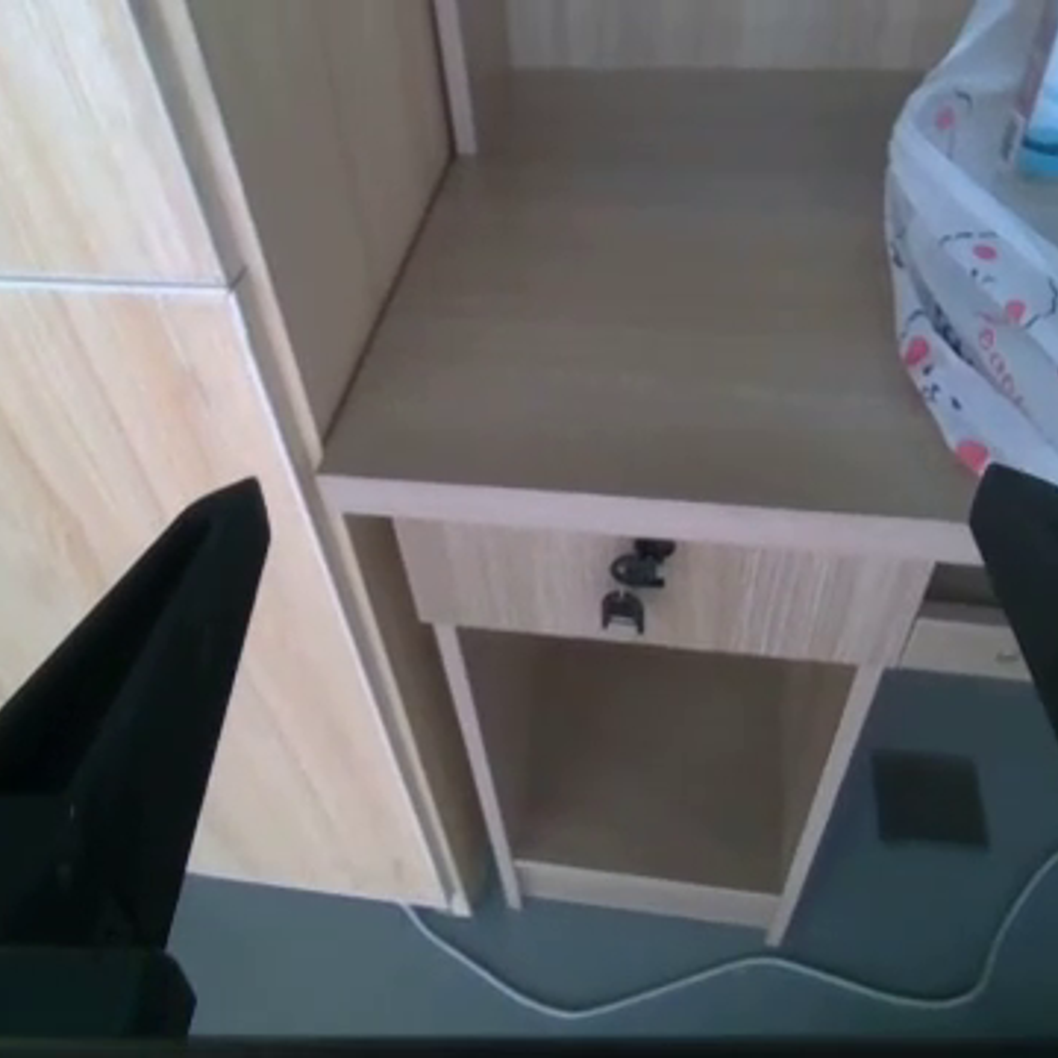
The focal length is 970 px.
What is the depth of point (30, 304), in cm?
39.8
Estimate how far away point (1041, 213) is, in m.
0.503
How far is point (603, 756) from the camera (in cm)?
91.4
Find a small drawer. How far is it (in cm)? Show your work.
Pixel: (771, 603)
Opposite edges: (408, 573), (912, 615)
Size in the image = sqrt((912 - 408)**2 + (615 - 573)**2) = 506 px
Actual size ~ 25.5 cm
Distance from the camera = focal length * actual size / size in the image = 970 * 25.5 / 506 = 48.9 cm
